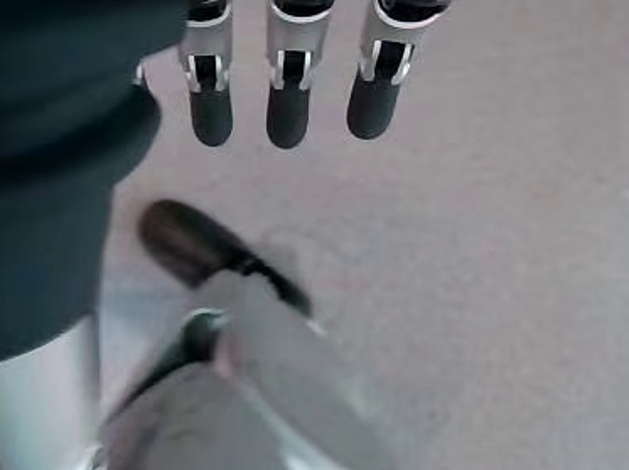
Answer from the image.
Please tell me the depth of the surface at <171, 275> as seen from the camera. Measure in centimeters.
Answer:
About 52.9 cm.
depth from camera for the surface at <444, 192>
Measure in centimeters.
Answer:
Approximately 57.6 cm.
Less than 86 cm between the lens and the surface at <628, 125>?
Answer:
Yes.
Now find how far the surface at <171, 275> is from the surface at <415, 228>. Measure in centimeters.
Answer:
I get 25.5 cm.
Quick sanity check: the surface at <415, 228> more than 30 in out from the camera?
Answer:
No.
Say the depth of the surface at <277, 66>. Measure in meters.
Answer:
Around 0.172 m.
